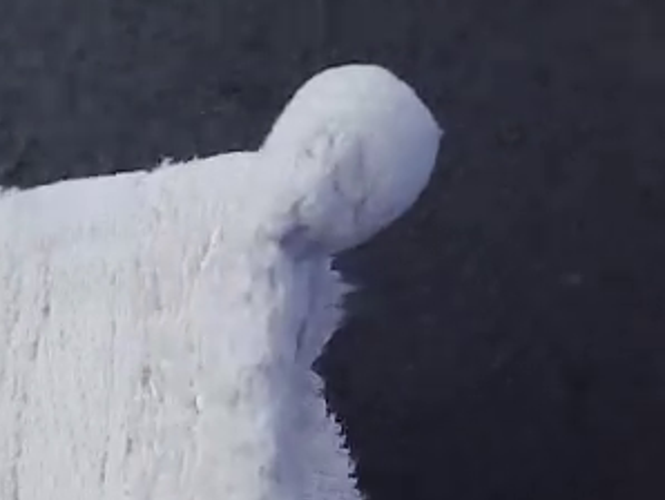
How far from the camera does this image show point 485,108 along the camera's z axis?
20.3 cm

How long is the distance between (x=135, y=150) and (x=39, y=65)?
3.2cm

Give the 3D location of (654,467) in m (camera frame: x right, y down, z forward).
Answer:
(0.048, 0.032, 0.176)

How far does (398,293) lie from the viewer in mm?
197

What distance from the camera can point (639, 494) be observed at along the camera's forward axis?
0.176 metres

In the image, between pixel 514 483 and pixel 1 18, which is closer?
pixel 514 483

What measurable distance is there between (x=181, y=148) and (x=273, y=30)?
2.7cm

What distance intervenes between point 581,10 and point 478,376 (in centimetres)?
6.7

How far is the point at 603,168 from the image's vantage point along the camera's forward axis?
0.636 feet

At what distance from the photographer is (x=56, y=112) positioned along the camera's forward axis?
22.8 centimetres

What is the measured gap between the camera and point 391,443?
0.189 m

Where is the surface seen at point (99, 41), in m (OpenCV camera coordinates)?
(-0.045, -0.041, 0.231)

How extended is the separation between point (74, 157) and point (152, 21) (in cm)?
3.0

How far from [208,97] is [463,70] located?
1.81 inches

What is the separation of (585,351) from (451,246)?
0.028 metres

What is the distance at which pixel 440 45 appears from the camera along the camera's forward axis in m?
0.210

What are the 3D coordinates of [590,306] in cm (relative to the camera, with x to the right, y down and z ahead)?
(4.0, 0.8, 18.7)

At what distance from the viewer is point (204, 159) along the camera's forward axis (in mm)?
209

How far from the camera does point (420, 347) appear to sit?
0.193 meters
